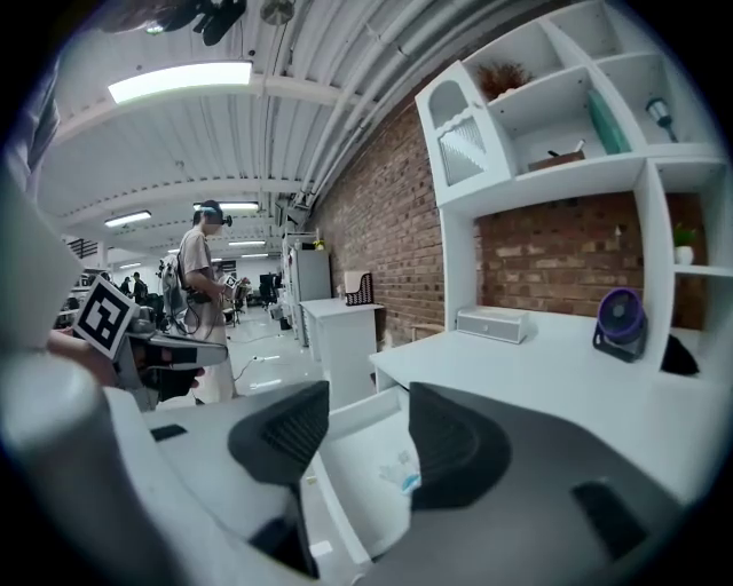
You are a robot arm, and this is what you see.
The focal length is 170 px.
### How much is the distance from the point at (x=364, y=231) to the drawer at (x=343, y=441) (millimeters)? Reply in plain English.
The direct distance between the point at (x=364, y=231) and the drawer at (x=343, y=441) works out to 1724 mm.

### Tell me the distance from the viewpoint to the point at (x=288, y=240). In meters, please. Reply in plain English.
The distance from the camera to the point at (x=288, y=240) is 2.764 m.

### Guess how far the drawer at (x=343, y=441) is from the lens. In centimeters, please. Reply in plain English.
In this image, the depth of the drawer at (x=343, y=441) is roughly 39.4 cm.

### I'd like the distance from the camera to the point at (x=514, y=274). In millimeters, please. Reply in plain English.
Along the camera's viewing axis, the point at (x=514, y=274) is 639 mm out.

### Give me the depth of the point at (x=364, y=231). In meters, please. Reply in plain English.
The point at (x=364, y=231) sits 1.741 m from the camera.

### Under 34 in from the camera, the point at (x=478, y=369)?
Yes

